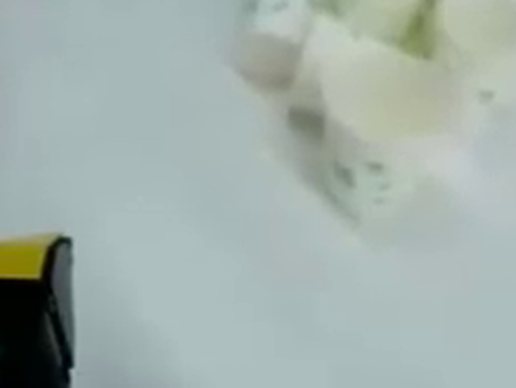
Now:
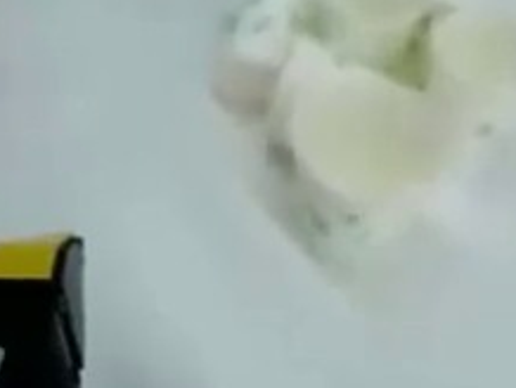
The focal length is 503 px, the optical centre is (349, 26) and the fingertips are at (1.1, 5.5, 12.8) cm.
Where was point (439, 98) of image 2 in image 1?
[444, 66]
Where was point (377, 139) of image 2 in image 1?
[396, 96]
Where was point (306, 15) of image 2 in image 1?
out of view
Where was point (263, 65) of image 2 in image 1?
[285, 40]
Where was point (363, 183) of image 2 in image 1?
[383, 136]
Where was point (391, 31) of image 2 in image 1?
[399, 8]
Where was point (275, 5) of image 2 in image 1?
out of view
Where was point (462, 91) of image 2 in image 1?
[465, 59]
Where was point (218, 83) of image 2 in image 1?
[239, 59]
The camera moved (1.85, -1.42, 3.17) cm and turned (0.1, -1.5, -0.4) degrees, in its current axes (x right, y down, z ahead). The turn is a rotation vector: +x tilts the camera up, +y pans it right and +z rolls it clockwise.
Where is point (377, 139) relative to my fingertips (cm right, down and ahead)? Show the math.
In image 1: (396, 96)
Lens distortion: small
Without the rotation = (396, 96) rotated by (-0.1, 1.5, 0.4) degrees = (409, 97)
Disparity in y = 97 - 139 = -42 px
Pixels from centre = 97 - 26 = 71 px
Depth = (focal length × move down - pixels from centre × move ahead) / disparity = (503 × (-1.42) - 71 × 3.17) / (-42) = (-714.26 - 225.07) / (-42) = -939.33 / (-42) = 22.4 cm
Right of the camera = (x - centre x) × depth / focal length = (377 - 349) × 22.4 / 503 = 1.2 cm
Down from the camera = (y - centre y) × depth / focal length = (139 - 26) × 22.4 / 503 = 5.0 cm
Offset = (right, down, depth) - fingertips = (1.2, 5.0, 22.4) - (1.1, 5.5, 12.8) = (0.1, -0.5, 9.6) cm
Would closing now pinch that exact spot? no
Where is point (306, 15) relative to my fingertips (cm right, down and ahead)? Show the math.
In image 1: out of view, so can't triangulate
Depth ≈ 33.9 cm
Right of the camera = (x - centre x) × depth / focal length = (306 - 349) × 33.9 / 503 = -2.9 cm
Down from the camera = (y - centre y) × depth / focal length = (15 - 26) × 33.9 / 503 = -0.7 cm
Offset = (right, down, depth) - fingertips = (-2.9, -0.7, 33.9) - (1.1, 5.5, 12.8) = (-4.0, -6.2, 21.1) cm
Would closing now pinch that exact spot? no
